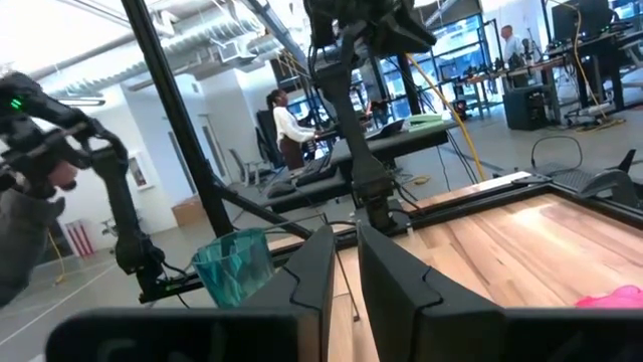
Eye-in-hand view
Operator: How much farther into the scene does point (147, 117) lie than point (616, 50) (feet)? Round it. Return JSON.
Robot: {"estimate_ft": 4}
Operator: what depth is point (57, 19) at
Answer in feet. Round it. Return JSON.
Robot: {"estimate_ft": 11}
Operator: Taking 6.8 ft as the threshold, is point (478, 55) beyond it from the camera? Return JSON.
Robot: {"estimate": true}
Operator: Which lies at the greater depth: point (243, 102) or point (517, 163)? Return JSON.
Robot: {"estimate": "point (243, 102)"}
